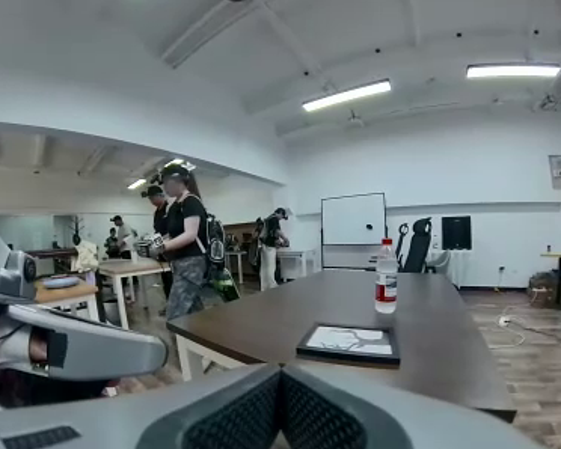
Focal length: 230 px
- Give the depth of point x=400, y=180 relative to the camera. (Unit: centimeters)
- It's about 366.2 cm away.
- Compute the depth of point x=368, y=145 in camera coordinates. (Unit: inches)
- It's about 157.1 in away.
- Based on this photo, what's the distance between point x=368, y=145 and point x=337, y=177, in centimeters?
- ~83.6 cm
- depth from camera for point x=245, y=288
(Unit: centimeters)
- The depth is 427.2 cm.
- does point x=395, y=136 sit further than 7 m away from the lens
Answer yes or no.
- no
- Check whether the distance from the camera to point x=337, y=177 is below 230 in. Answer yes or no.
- yes
